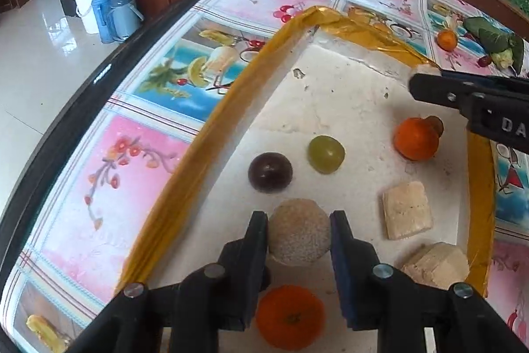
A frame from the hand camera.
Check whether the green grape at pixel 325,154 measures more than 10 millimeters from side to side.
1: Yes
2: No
1
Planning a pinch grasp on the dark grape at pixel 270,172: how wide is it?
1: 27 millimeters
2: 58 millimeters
1
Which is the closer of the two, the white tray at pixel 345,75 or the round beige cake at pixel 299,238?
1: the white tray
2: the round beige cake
2
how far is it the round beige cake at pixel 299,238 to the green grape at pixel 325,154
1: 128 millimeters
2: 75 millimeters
2
